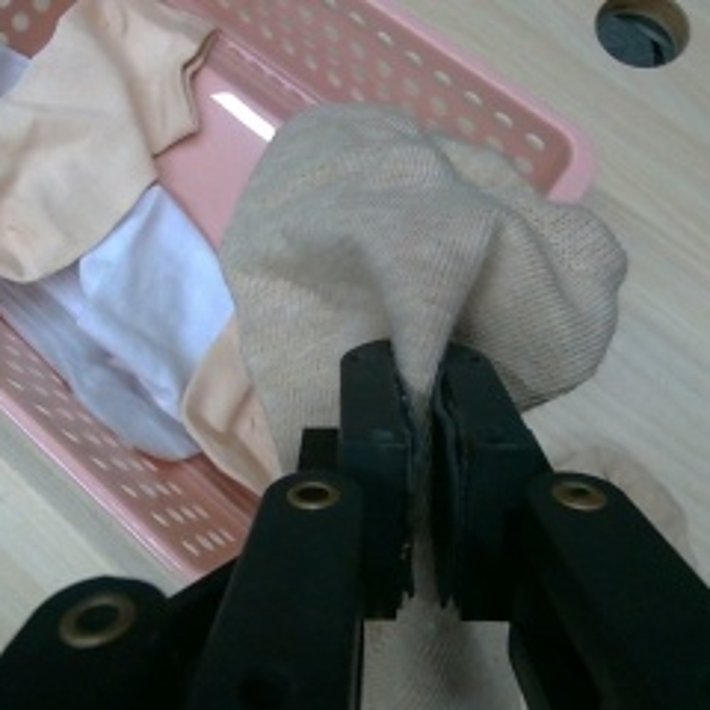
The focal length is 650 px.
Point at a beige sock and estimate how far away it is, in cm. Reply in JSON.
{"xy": [48, 173], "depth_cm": 31.0}
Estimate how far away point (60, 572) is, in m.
0.296
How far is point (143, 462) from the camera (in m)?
0.274
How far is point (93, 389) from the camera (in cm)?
28.5
